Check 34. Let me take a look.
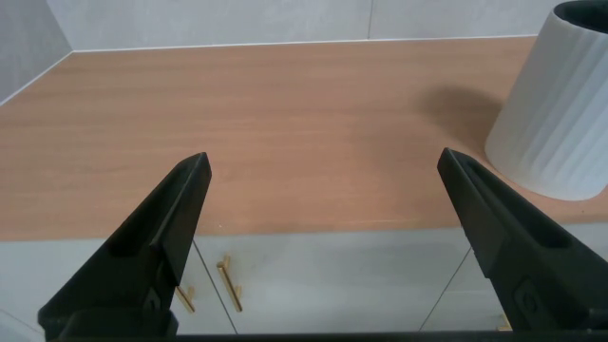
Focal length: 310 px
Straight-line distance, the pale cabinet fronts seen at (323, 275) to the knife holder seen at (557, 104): 37.3 cm.
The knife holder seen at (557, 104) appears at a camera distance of 34.3 cm.
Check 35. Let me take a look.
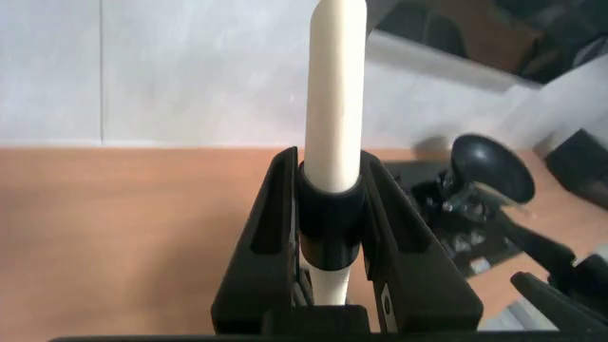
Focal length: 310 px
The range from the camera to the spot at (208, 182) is 68.5 cm.
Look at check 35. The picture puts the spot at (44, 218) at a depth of 49.1 cm.
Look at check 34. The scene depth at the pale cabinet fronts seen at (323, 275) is 48.0 cm.
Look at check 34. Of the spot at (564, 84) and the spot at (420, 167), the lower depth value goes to the spot at (564, 84).
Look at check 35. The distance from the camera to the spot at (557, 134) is 152.7 cm.
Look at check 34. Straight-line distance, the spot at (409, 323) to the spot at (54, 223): 68.7 cm.
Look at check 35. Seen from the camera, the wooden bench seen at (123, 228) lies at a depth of 53.5 cm.
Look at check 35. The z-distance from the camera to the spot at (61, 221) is 49.7 cm.
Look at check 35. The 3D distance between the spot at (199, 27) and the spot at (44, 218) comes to 41.0 cm.
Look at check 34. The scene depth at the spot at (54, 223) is 38.5 cm.
